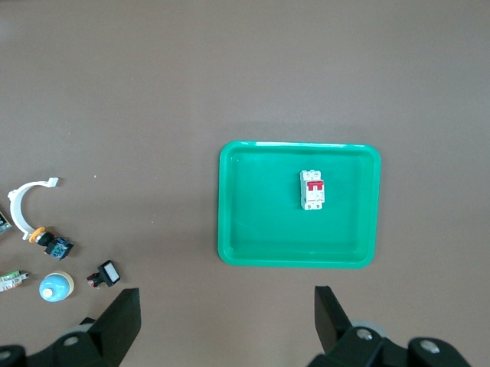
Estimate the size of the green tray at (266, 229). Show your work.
Actual size ≈ 32.9 cm
Opposite edges: (219, 202), (376, 207)
Size in the image = sqrt((376 - 219)^2 + (207 - 202)^2) = 157 px
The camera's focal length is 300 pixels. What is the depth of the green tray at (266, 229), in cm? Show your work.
Depth = focal length * actual size / size in the image = 300 * 32.9 / 157 = 62.9 cm
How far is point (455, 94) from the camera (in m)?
0.615
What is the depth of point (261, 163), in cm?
63.5
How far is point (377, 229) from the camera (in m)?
0.645
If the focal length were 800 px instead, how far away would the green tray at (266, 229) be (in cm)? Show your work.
Depth = focal length * actual size / size in the image = 800 * 32.9 / 157 = 167.6 cm
